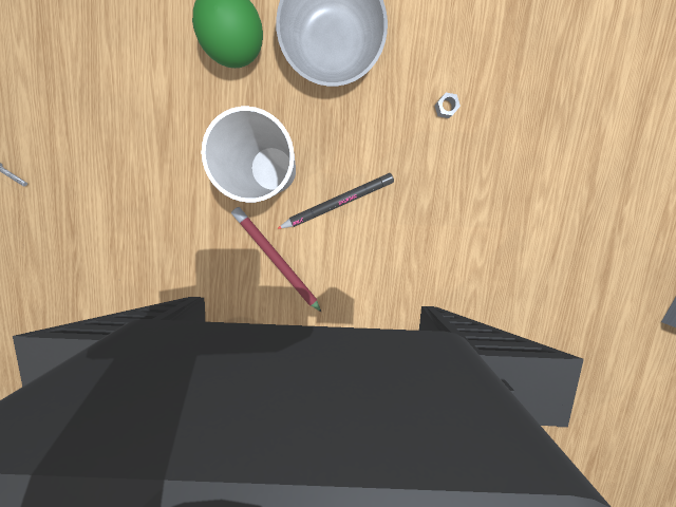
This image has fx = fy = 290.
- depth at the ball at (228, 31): 23 centimetres.
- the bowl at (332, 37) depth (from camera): 27 centimetres.
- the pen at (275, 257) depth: 30 centimetres.
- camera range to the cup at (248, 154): 28 centimetres.
